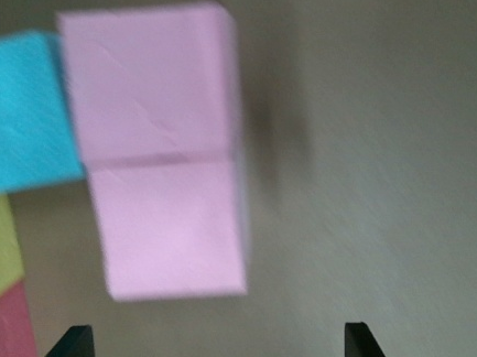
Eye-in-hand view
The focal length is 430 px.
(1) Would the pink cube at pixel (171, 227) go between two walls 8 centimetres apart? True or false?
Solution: True.
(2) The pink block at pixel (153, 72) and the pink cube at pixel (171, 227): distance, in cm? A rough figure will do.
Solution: Roughly 6 centimetres in a straight line.
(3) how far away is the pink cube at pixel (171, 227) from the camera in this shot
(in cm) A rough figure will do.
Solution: About 18 centimetres.
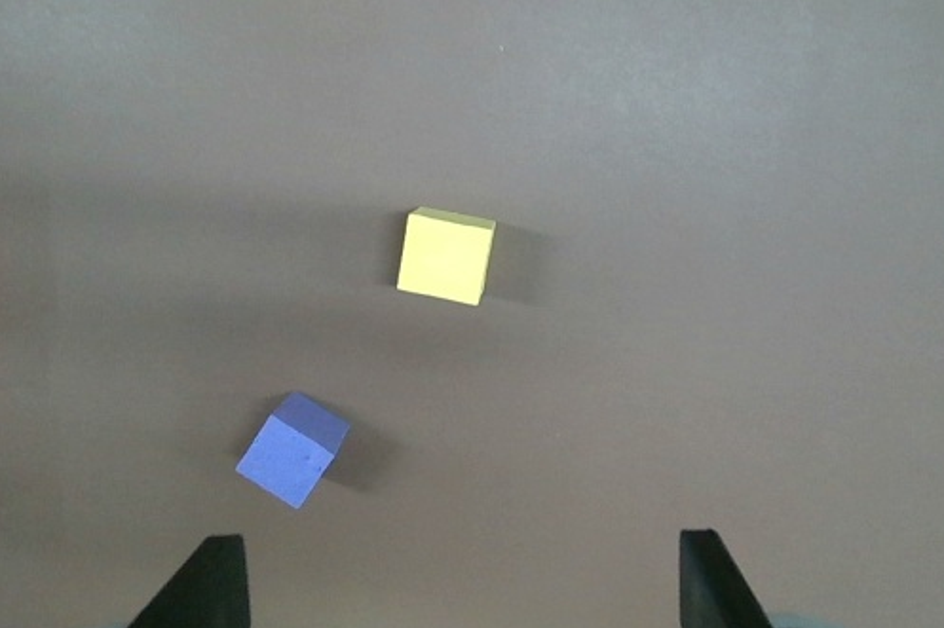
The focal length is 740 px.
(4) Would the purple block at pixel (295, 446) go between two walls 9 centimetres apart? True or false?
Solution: True.
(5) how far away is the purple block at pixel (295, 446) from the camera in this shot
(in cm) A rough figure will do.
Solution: About 58 centimetres.
